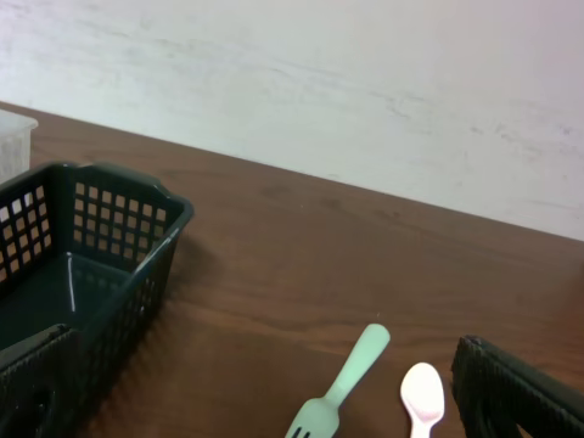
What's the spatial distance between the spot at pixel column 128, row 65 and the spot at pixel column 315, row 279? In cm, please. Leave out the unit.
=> 40
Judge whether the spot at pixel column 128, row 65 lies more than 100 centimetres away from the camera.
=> No.
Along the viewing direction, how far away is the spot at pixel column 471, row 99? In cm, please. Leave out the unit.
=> 57
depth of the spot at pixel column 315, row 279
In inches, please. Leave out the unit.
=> 16
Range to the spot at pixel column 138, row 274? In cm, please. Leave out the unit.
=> 23
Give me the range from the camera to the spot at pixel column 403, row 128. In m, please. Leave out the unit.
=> 0.59
